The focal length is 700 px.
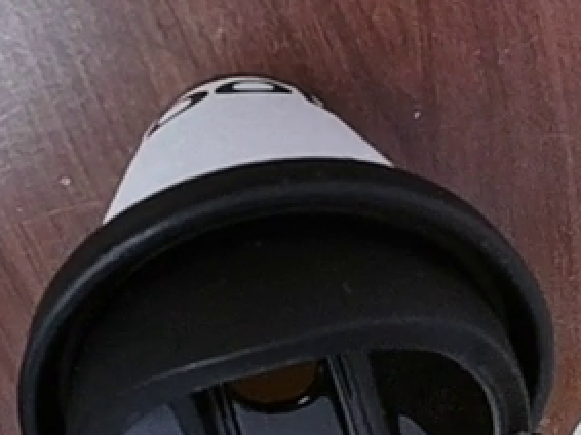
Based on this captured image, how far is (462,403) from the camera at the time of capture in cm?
9.9

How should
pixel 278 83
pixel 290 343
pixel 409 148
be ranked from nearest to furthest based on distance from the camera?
1. pixel 290 343
2. pixel 278 83
3. pixel 409 148

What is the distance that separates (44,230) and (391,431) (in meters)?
0.152

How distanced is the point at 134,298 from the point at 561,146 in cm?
16.7

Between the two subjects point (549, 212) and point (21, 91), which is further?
point (549, 212)

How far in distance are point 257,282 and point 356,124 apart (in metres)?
0.124

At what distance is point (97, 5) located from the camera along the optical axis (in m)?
0.184

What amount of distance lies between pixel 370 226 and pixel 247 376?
1.10 inches

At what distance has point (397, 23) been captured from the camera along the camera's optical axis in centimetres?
19.3

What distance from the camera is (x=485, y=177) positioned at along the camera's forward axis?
21.8cm

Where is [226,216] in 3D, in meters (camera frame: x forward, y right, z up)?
(0.093, -0.009, 0.000)

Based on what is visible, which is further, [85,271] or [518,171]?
[518,171]

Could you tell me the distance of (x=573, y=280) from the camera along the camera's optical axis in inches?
9.43

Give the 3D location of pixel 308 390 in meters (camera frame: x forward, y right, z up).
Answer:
(0.095, 0.003, -0.024)

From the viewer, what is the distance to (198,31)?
0.190m

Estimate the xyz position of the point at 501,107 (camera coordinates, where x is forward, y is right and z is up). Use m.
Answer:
(0.207, 0.066, 0.032)

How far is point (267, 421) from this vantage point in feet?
0.317

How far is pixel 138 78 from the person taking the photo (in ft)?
0.640

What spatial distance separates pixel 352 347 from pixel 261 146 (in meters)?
0.040

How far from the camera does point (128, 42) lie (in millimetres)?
190

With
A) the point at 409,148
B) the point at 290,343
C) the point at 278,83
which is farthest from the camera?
the point at 409,148

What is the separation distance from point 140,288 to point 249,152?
28 millimetres

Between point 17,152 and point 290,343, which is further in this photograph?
point 17,152
